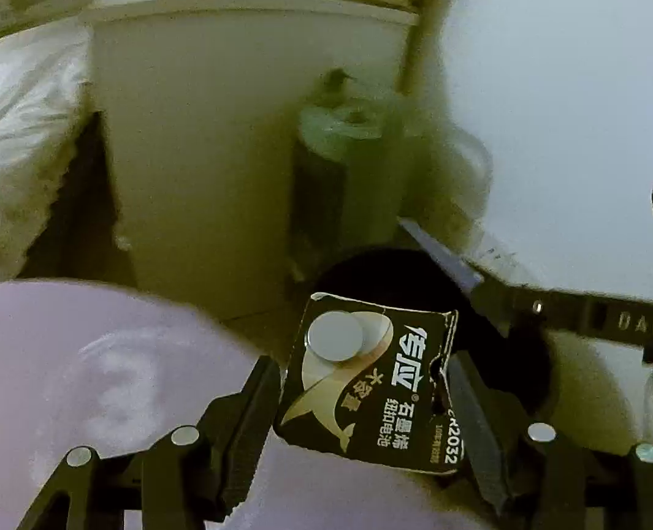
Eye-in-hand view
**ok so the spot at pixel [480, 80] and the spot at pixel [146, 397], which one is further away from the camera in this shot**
The spot at pixel [480, 80]

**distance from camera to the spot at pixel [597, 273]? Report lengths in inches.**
15.9 inches

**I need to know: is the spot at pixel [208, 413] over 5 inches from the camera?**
No

